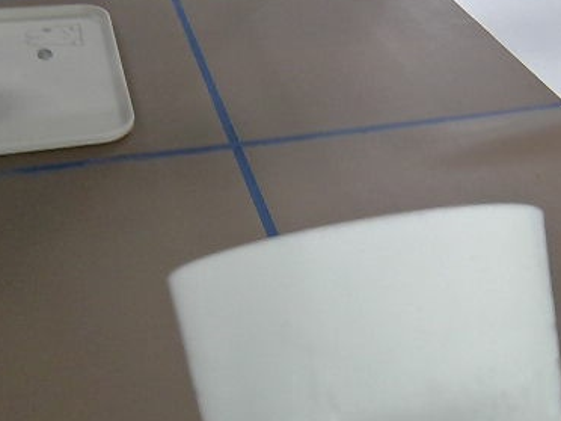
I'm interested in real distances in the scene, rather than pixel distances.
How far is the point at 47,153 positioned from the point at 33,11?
12.47 inches

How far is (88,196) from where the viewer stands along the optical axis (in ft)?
2.110

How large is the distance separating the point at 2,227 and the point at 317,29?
497 millimetres

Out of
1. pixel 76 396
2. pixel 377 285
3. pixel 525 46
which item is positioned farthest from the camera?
pixel 525 46

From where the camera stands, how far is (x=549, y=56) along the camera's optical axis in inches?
44.58

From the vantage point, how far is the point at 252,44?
2.923 ft

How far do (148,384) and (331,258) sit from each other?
0.415 meters

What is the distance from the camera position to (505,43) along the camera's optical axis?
115.9 cm

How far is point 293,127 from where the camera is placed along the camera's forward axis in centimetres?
74.4

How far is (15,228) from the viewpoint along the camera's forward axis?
607mm

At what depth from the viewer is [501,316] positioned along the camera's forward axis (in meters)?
0.100

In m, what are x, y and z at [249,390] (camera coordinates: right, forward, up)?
(-0.005, 0.104, -0.027)

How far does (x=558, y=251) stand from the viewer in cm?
60.0

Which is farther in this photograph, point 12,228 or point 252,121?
point 252,121

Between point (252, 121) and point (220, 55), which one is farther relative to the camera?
point (220, 55)

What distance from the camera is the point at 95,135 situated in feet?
2.327

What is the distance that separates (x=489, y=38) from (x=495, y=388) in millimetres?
912

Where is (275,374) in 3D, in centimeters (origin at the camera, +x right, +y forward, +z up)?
(-0.1, 10.0, -2.4)

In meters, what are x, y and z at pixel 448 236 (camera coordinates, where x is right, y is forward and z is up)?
(0.024, 0.100, -0.004)

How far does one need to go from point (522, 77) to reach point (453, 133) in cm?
17.6

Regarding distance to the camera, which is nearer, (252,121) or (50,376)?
(50,376)

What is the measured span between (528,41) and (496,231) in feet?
3.856

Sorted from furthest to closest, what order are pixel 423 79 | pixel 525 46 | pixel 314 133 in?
pixel 525 46 → pixel 423 79 → pixel 314 133
